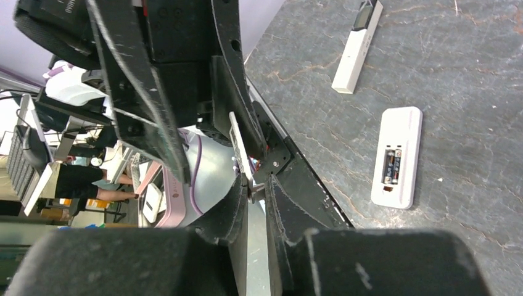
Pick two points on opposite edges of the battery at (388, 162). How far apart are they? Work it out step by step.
Physical size ≈ 4.4 cm
Opposite edges: (387, 183), (390, 149)
Size in pixels = √((390 − 387)² + (183 − 149)²) = 34 px
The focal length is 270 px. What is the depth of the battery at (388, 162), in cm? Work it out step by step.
Distance from the camera = focal length × physical size / size in pixels = 270 × 4.4 / 34 = 34.9 cm
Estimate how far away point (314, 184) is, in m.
0.443
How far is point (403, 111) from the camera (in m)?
0.347
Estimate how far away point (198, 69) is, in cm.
19.8
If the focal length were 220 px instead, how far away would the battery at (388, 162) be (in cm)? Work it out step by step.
Distance from the camera = focal length × physical size / size in pixels = 220 × 4.4 / 34 = 28.5 cm
